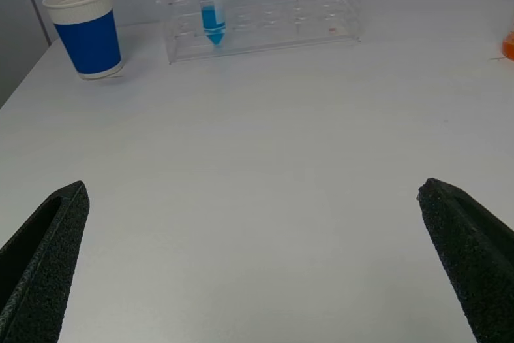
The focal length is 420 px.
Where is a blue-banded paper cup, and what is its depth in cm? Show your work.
Location: (81, 16)
Opposite edges: (60, 36), (115, 27)
Size in pixels = √((115 − 60)² + (36 − 27)²) = 56 px
Real size ≈ 6.3 cm
Distance = focal length × real size ÷ size in pixels = 420 × 6.3 ÷ 56 = 47.2 cm
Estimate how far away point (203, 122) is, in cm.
40.8
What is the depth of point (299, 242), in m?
0.28
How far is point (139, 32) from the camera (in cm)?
62.3
